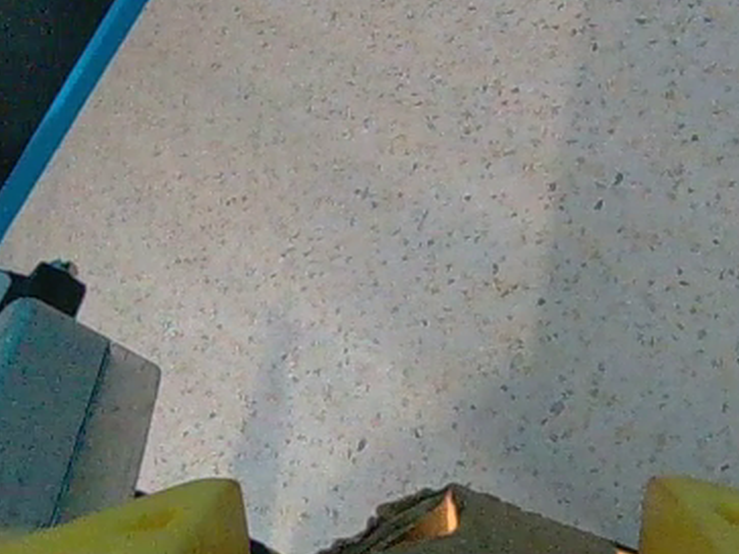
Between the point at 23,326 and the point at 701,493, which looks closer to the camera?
the point at 701,493

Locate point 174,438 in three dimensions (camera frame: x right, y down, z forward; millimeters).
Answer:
(-93, 77, 396)

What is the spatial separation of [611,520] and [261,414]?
6.66 inches

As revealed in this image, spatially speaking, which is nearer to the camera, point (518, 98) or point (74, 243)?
point (518, 98)

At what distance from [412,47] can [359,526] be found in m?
0.21

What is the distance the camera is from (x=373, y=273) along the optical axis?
34.4 centimetres

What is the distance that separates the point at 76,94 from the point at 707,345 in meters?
0.53

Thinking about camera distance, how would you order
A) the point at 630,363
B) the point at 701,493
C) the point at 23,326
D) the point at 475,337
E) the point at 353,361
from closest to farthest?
the point at 701,493, the point at 23,326, the point at 630,363, the point at 475,337, the point at 353,361

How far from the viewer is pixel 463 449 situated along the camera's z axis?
0.29 metres

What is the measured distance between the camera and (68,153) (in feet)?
1.91

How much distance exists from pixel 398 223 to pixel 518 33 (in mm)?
97

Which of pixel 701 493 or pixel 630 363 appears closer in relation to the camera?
pixel 701 493

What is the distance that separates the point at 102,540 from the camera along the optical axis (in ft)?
0.26

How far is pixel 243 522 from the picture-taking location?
0.10 metres

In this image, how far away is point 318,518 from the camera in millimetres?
320

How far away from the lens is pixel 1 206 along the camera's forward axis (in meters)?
0.65

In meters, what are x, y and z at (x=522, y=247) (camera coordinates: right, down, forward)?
(0.058, -0.011, 0.297)

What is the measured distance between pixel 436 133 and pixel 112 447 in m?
0.26

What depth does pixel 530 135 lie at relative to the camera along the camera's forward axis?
12.25 inches

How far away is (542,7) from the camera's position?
0.33 metres

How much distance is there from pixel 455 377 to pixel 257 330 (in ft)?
0.39

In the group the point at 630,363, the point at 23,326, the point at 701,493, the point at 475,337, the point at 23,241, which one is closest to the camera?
the point at 701,493

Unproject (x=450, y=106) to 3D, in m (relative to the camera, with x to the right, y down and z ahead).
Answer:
(0.036, -0.075, 0.345)
